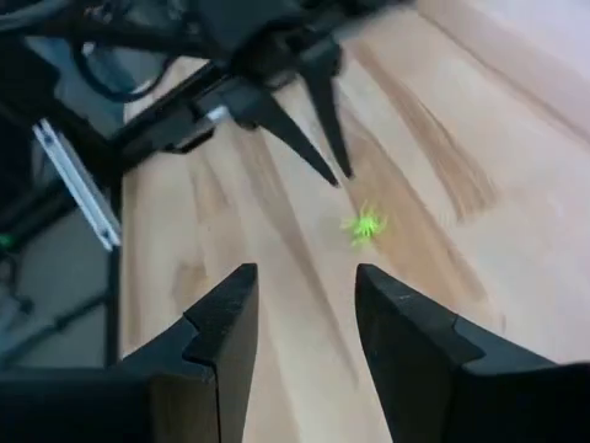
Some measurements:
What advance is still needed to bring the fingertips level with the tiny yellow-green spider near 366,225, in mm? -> 174mm or so.
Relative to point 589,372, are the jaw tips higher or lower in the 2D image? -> The jaw tips are higher in the 2D image.
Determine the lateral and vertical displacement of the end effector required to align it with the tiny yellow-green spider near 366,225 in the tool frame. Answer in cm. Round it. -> The alignment correction needed for the tiny yellow-green spider near 366,225 in the gripper's frame is 5cm to the right and 5cm down.
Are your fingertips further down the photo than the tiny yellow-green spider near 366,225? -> Yes.
